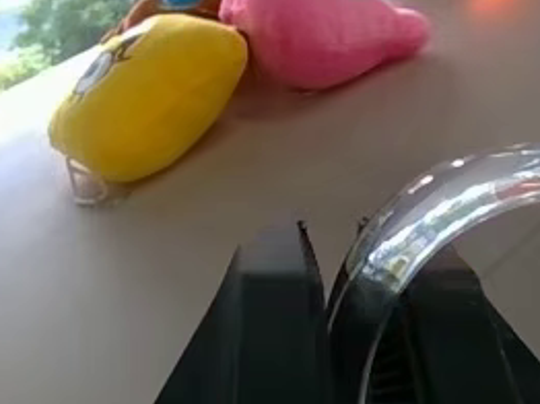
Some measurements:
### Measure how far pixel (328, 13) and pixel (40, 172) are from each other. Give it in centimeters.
The distance of pixel (328, 13) from pixel (40, 172) is about 16.5 cm.

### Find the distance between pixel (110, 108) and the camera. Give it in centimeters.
The camera sees pixel (110, 108) at a depth of 36.6 cm.

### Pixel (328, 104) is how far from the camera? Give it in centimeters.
The distance from the camera to pixel (328, 104) is 38.0 cm.

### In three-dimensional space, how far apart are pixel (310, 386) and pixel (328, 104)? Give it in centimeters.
Taking depth into account, pixel (310, 386) and pixel (328, 104) are 32.0 cm apart.

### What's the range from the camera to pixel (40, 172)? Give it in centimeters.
In this image, the depth of pixel (40, 172) is roughly 41.5 cm.

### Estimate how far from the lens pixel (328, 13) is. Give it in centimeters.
The camera is separated from pixel (328, 13) by 39.1 cm.

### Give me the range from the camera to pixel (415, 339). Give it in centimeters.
Pixel (415, 339) lies at roughly 7.2 cm from the camera.

